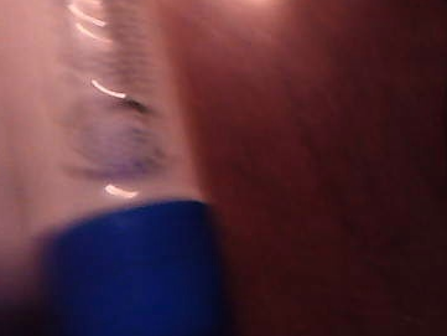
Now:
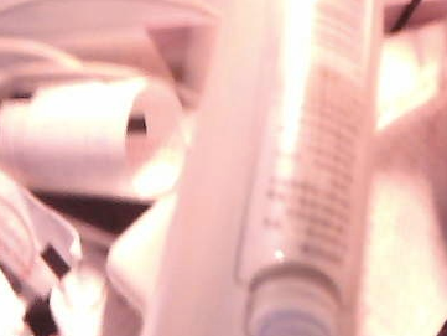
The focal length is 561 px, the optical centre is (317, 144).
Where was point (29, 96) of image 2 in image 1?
out of view
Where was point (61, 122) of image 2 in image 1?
out of view
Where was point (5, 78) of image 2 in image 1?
out of view
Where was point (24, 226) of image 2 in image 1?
out of view
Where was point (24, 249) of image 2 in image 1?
out of view
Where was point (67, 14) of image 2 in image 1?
out of view
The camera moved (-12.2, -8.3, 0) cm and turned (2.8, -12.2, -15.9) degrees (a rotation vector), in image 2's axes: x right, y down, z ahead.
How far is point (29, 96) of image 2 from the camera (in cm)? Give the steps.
In image 1: out of view, so can't triangulate
Depth ~ 16.2 cm
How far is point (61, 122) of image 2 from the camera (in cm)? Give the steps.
In image 1: out of view, so can't triangulate
Depth ~ 15.4 cm
